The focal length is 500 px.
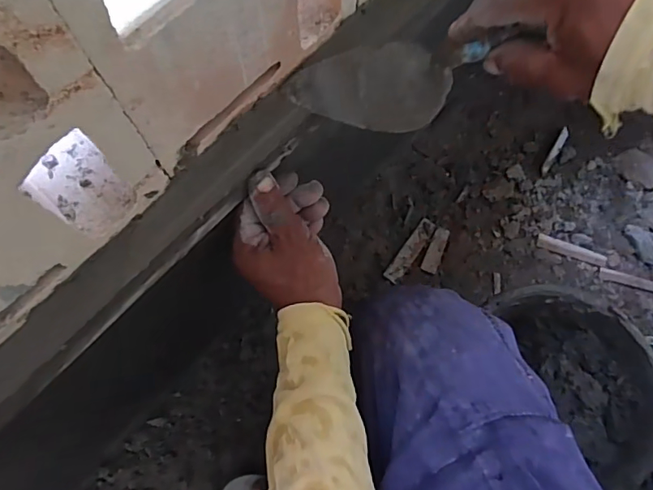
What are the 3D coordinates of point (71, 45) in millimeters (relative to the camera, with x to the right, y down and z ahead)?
(-110, -86, 214)

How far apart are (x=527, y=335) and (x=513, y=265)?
130 mm

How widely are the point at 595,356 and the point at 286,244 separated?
47.9 cm

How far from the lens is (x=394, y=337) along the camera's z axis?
431 mm

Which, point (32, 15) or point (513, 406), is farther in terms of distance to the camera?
point (513, 406)

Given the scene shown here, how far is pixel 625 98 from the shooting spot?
0.243 metres

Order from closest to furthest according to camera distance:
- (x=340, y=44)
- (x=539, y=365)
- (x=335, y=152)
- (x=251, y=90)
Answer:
(x=251, y=90)
(x=340, y=44)
(x=539, y=365)
(x=335, y=152)

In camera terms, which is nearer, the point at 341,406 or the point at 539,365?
the point at 341,406

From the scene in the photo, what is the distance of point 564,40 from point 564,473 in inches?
12.90

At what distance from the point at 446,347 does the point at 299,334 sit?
131 millimetres

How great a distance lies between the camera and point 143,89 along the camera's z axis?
269 millimetres

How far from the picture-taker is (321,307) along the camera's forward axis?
384mm

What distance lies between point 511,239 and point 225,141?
55.7 centimetres

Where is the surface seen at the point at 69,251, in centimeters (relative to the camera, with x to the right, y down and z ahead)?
(-16.1, 0.4, 31.2)

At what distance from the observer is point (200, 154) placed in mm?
360

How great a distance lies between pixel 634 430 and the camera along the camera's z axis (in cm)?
59.6

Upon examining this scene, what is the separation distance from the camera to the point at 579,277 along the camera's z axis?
30.63 inches

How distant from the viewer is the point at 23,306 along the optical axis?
1.038ft

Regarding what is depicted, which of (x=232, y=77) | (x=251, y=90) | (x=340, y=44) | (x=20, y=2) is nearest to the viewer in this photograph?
(x=20, y=2)

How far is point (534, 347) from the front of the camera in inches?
27.16

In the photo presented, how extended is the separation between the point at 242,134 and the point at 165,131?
0.073 m

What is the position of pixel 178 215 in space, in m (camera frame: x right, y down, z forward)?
(-0.106, -0.021, 0.358)

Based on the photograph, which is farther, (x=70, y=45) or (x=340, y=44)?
(x=340, y=44)
